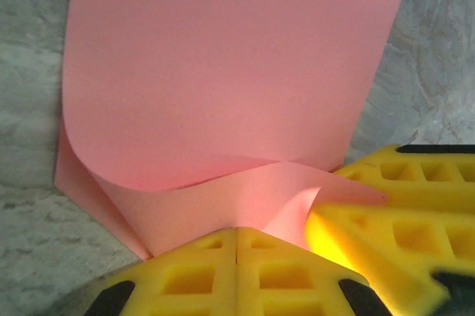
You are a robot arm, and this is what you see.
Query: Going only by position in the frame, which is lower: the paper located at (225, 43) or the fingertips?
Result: the fingertips
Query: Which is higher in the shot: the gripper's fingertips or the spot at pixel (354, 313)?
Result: the gripper's fingertips
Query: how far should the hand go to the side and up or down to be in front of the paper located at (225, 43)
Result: left: 0.1in / up: 2.2in
